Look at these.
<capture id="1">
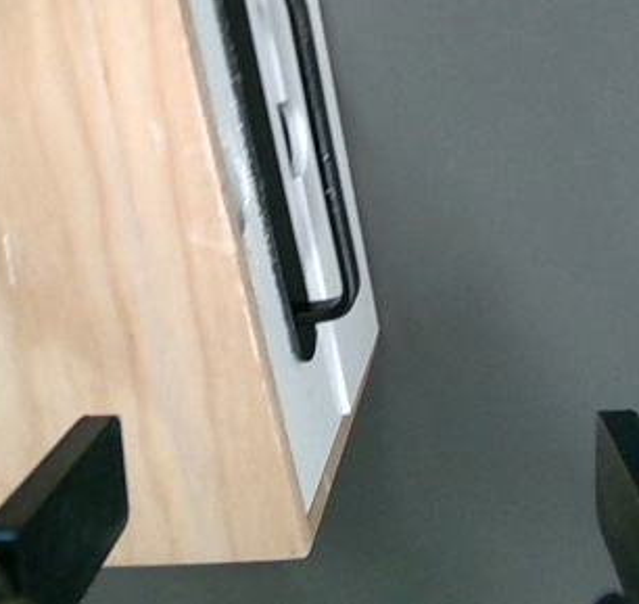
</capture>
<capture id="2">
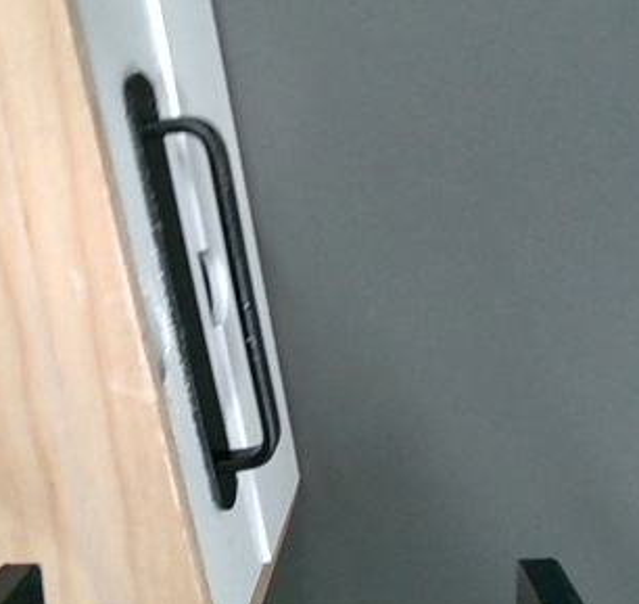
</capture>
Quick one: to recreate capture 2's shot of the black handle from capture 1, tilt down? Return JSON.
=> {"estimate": "no"}
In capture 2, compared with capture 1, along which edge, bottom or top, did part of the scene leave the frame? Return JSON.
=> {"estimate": "bottom"}
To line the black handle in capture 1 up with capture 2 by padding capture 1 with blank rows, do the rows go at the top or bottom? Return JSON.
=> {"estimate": "top"}
